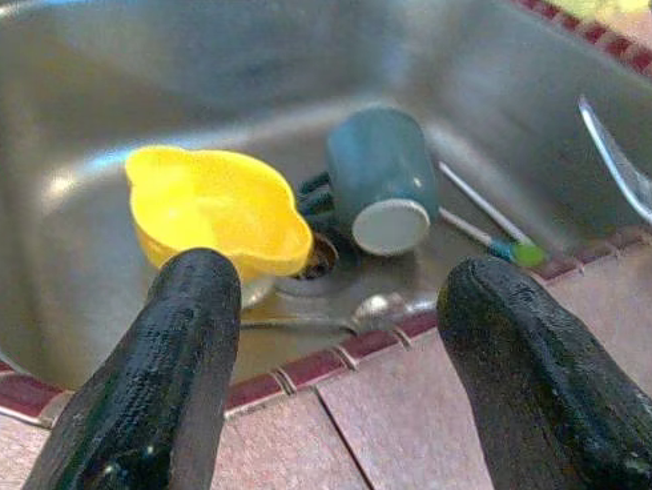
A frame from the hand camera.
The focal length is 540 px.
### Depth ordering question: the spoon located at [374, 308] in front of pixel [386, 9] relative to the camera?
Yes.

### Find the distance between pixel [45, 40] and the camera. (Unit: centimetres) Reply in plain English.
Pixel [45, 40] sits 34.1 centimetres from the camera.

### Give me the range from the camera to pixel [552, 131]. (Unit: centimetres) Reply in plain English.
The camera is separated from pixel [552, 131] by 42.0 centimetres.

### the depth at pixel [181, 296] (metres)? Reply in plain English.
The depth of pixel [181, 296] is 0.086 metres.

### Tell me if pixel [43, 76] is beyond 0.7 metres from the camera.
No.

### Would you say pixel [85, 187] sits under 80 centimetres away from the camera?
Yes.

